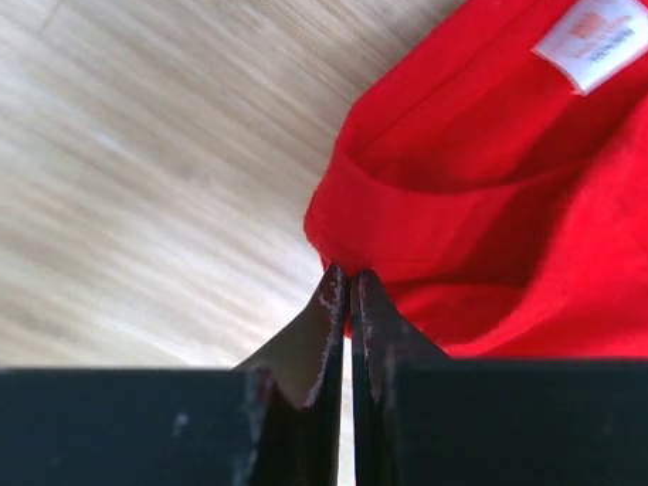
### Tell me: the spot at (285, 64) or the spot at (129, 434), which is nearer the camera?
The spot at (129, 434)

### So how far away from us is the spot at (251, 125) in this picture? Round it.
16 centimetres

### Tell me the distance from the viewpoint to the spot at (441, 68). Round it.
15 centimetres

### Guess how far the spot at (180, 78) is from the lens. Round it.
15 centimetres

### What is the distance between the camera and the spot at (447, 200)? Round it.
17 centimetres

